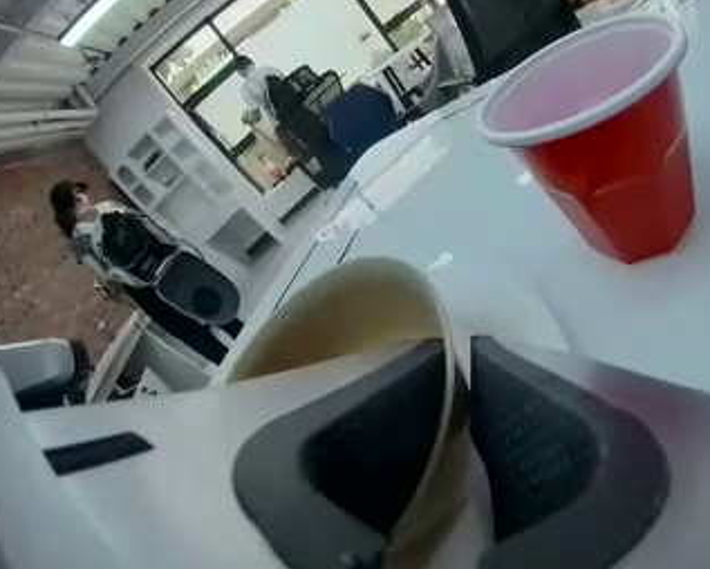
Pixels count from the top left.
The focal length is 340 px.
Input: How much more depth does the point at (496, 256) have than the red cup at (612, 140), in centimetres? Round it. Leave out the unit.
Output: 10
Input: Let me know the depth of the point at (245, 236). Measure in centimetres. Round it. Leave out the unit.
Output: 418
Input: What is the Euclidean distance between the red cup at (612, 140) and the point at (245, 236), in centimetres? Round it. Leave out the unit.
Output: 437
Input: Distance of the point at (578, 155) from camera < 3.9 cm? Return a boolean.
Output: false
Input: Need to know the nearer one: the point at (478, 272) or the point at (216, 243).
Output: point at (478, 272)
